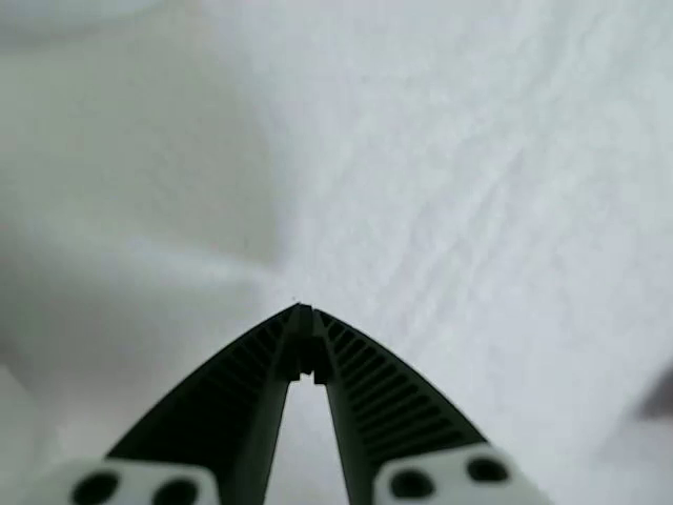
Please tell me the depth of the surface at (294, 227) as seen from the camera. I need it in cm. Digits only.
12.6
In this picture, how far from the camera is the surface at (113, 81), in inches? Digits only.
4.2
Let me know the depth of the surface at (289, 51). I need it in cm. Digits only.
10.5
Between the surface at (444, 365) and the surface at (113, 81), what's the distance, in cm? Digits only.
12.1
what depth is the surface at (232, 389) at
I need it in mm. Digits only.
96
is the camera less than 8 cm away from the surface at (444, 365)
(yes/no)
No
